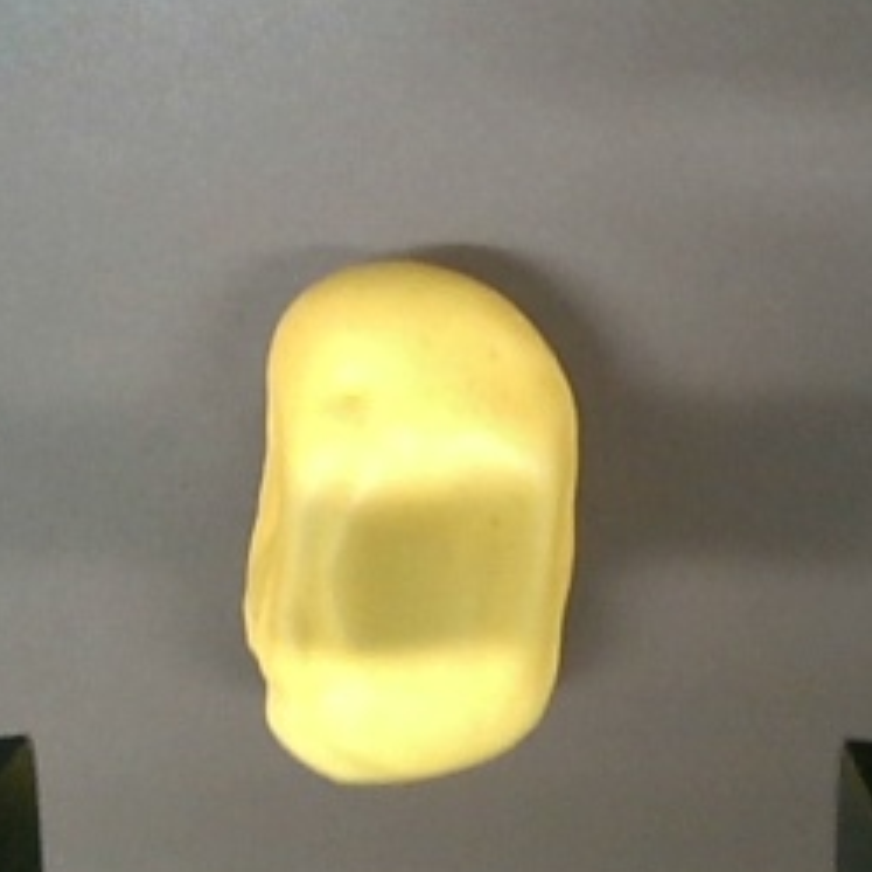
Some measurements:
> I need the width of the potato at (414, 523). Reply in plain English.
Maybe 5.4 cm.
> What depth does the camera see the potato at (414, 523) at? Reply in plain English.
Somewhere near 21.9 cm.
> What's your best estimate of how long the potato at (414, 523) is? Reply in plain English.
Approximately 8.8 cm.
